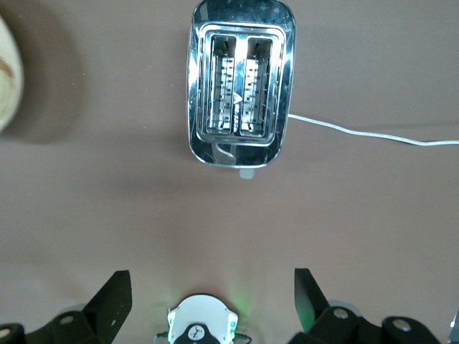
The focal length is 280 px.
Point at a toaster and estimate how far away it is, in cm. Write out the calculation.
Position in the image: (239, 83)
Endpoints: (186, 82), (291, 87)
Apparent span = √((291 - 186)² + (87 - 82)²) = 105 px
True span ≈ 15.4 cm
Depth = focal length × true span / apparent span = 280 × 15.4 / 105 = 41.1 cm
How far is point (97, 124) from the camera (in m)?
0.606
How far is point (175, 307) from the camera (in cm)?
74.8
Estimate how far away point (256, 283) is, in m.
0.718
